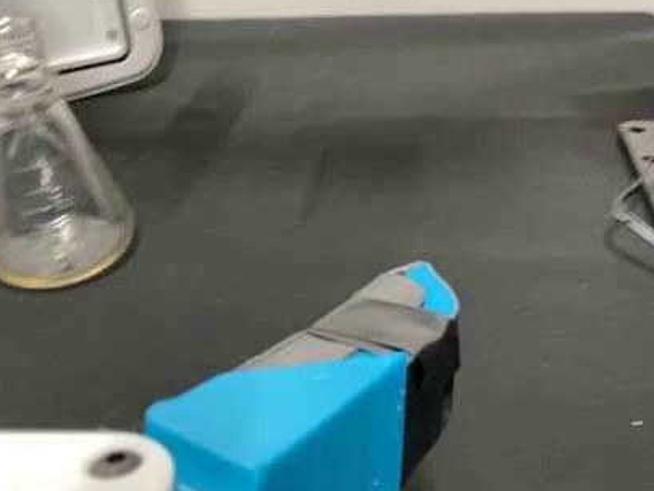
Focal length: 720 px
Calculate the distance from the table near (449,147) to the point at (498,63). [m] Digits only.

0.177

Judging from the image, how far is the point at (394,96) from the point at (617,457), in m? Digits only.

0.372

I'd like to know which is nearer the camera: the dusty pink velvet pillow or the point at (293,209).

No dusty pink velvet pillow in view.

Would you say the flask or the point at (344,109) is farther from the camera?

point at (344,109)

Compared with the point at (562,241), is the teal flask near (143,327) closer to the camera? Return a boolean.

Not found.

